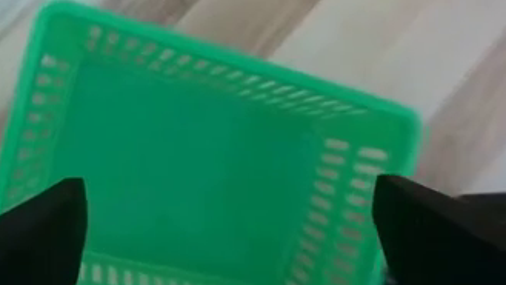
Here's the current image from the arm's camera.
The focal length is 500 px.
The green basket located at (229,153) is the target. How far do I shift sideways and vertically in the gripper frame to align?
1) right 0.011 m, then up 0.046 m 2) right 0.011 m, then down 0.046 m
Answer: 2
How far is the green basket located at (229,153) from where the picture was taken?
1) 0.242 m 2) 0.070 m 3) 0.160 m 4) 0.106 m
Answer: 1
